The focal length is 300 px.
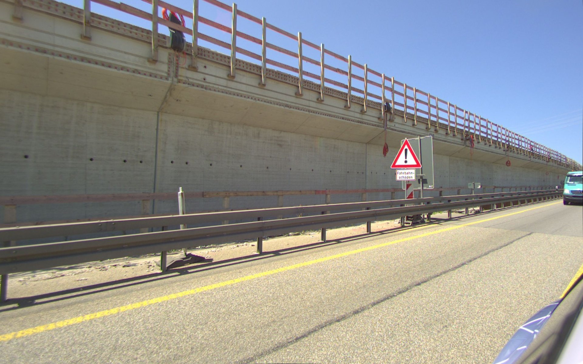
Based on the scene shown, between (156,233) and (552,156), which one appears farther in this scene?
(552,156)

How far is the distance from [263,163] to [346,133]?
448 centimetres

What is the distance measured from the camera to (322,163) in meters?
12.8

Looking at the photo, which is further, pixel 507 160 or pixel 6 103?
pixel 507 160

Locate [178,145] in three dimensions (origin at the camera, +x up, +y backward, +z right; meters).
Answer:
(0.94, -8.86, -3.19)

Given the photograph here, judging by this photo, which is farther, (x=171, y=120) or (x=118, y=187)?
(x=171, y=120)

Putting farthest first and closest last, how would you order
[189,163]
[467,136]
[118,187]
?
[467,136], [189,163], [118,187]

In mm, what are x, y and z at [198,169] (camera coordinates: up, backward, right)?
(257, -9224, -2739)

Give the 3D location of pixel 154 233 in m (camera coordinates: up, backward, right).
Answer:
(-1.47, -8.35, -3.69)

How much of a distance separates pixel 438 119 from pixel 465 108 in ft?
14.4

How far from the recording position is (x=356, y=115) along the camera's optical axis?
41.9ft

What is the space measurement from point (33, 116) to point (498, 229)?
12729 millimetres

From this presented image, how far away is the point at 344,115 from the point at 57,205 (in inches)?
386

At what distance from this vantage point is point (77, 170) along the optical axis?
285 inches

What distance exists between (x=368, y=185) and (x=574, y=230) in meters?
7.55

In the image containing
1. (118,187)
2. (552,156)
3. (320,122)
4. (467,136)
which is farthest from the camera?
(552,156)

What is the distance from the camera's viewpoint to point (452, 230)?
30.0ft

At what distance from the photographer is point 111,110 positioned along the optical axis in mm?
7740

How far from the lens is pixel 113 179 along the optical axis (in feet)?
25.4

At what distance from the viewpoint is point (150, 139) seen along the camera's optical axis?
8.35 meters

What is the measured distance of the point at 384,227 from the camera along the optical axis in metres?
9.84

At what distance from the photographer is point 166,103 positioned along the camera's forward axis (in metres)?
8.37

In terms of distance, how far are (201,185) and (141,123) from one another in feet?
7.79
